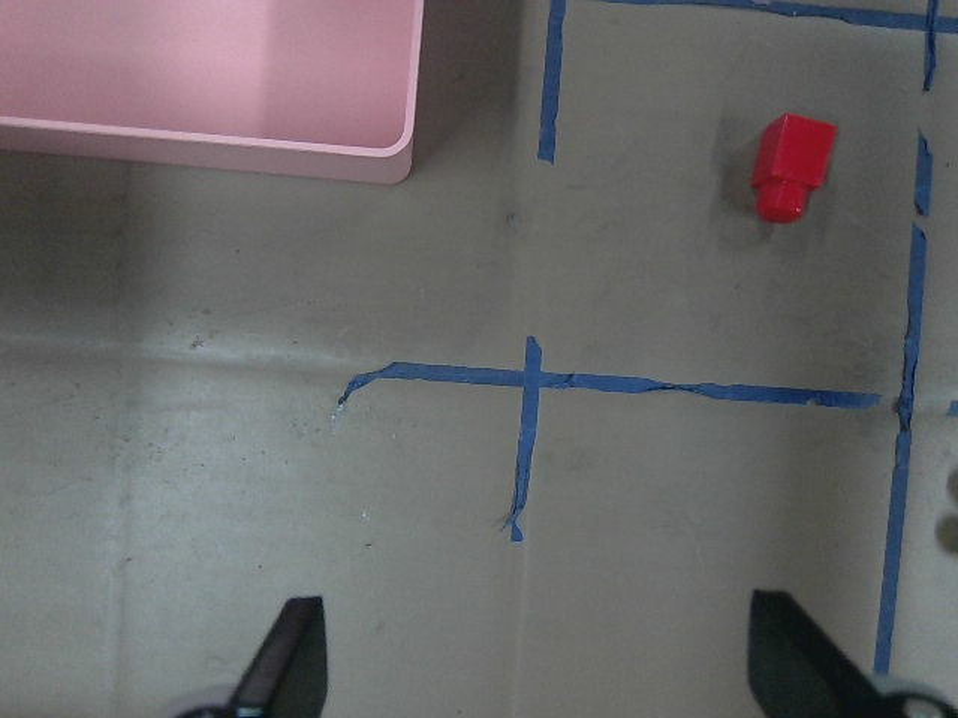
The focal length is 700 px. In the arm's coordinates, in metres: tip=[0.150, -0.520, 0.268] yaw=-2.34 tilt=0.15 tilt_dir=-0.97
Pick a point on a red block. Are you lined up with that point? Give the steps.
Red block: pixel (797, 142)
Going straight down, the gripper lands at: (490, 468)
Offset right in the picture: about 0.178 m
Offset up in the picture: about 0.188 m
Picture right, in the arm's axes = (cos(yaw), sin(yaw)) = (cos(-2.34), sin(-2.34)) = (-0.696, -0.718)
Picture up, in the arm's axes = (-sin(yaw), cos(yaw)) = (0.718, -0.696)
Move = offset right * picture right + offset up * picture up = 0.178 * (-0.696, -0.718) + 0.188 * (0.718, -0.696) = (0.011, -0.259) m
Goal = tip + move = (0.150, -0.520) + (0.011, -0.259) = (0.161, -0.779) m
Length of the move = sqrt(0.011^2 + (-0.259)^2) = 0.259 m
Lined up (within 0.02 m)? 0.259 >= 0.02, so no
